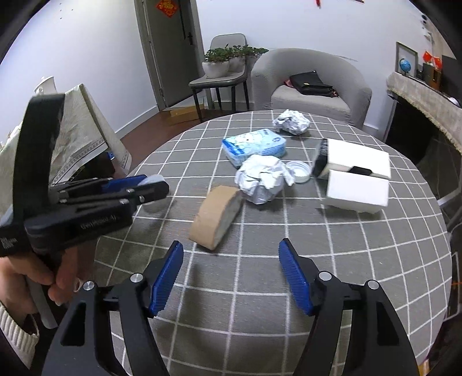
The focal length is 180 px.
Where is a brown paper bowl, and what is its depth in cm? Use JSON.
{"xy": [216, 221], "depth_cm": 13.7}
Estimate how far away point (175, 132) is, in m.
1.53
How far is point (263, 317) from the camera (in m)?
0.10
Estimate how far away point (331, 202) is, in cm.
14.4
